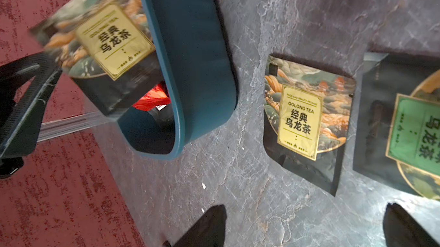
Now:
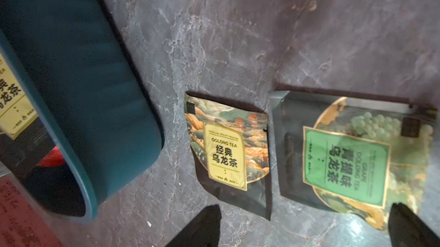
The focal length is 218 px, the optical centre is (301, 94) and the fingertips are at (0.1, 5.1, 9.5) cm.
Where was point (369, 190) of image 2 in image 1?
out of view
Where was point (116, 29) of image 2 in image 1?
out of view
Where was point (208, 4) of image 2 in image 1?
out of view
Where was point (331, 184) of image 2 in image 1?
[422, 160]
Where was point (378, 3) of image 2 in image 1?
out of view
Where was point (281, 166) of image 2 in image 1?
[360, 137]
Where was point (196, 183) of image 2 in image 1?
[260, 149]
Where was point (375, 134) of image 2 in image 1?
out of view
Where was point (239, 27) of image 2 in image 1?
out of view
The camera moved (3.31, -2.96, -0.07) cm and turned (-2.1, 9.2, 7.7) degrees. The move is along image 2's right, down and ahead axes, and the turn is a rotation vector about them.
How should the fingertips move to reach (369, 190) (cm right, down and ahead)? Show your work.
In image 1: out of view, so can't triangulate
Depth by eye ≈ 12.4 cm
Right of the camera ≈ 3.8 cm
Down from the camera ≈ 5.1 cm
Offset = (right, down, depth) − fingertips = (3.8, 5.1, 12.4) − (0.1, 5.1, 9.5) = (3.7, 0.0, 2.9) cm
Between the fingers? no
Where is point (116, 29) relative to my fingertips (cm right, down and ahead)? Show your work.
In image 1: out of view, so can't triangulate
Depth by eye ≈ 18.3 cm
Right of the camera ≈ -15.6 cm
Down from the camera ≈ -5.1 cm
Offset = (right, down, depth) − fingertips = (-15.6, -5.1, 18.3) − (0.1, 5.1, 9.5) = (-15.7, -10.2, 8.8) cm
Between the fingers? no
